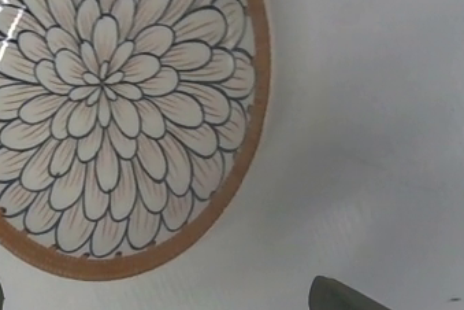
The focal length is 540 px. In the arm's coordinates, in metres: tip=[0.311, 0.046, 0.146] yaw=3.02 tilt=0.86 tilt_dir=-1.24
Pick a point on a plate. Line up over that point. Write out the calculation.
Plate: at (97, 56)
Where the gripper would land: (275, 234)
Gap right in the image ~ -0.094 m
Gap up in the image ~ 0.091 m
Image right, in the arm's axes = (cos(yaw), sin(yaw)) = (cos(3.02), sin(3.02)) = (-0.993, 0.121)
Image up, in the arm's axes = (-sin(yaw), cos(yaw)) = (-0.121, -0.993)
Move = gap right * image right + gap up * image up = -0.094 * (-0.993, 0.121) + 0.091 * (-0.121, -0.993) = (0.082, -0.102) m
Target = tip + move = (0.311, 0.046) + (0.082, -0.102) = (0.393, -0.056) m
Length of the move = sqrt(0.082**2 + (-0.102)**2) = 0.131 m
Lined up to begin with (within 0.02 m)? 0.131 >= 0.02, so no
